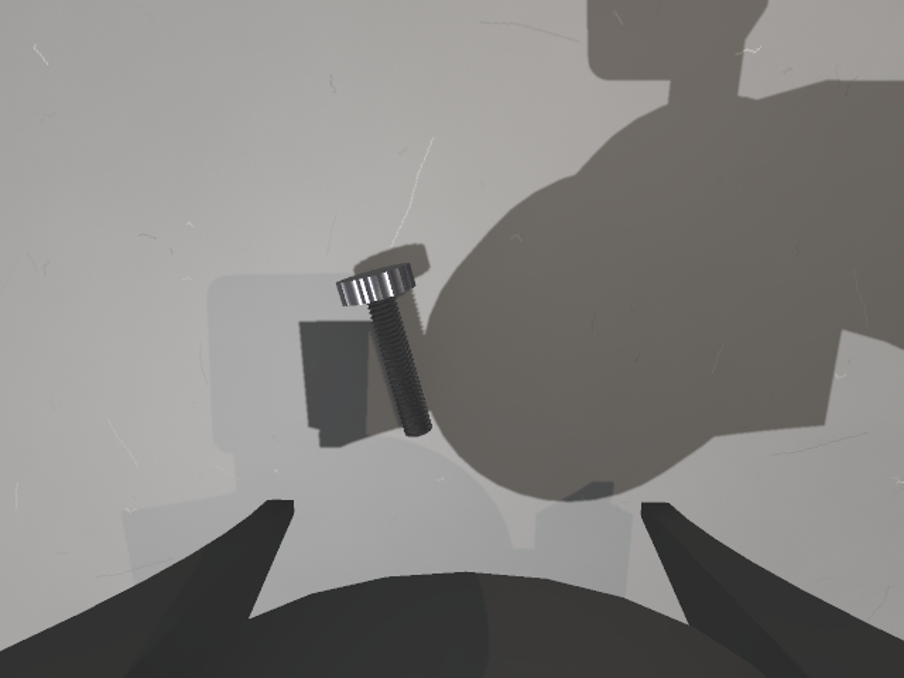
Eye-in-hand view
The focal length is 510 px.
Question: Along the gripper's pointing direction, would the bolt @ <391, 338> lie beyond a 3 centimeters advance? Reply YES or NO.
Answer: NO

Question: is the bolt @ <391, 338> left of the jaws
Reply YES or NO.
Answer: YES

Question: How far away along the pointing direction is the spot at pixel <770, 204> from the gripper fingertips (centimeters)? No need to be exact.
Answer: 2 centimeters

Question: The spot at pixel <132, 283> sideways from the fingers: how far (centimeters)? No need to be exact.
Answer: 9 centimeters left

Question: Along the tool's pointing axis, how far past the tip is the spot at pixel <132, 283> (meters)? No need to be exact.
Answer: 0.02 meters

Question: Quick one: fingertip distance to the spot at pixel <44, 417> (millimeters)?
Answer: 127 millimeters

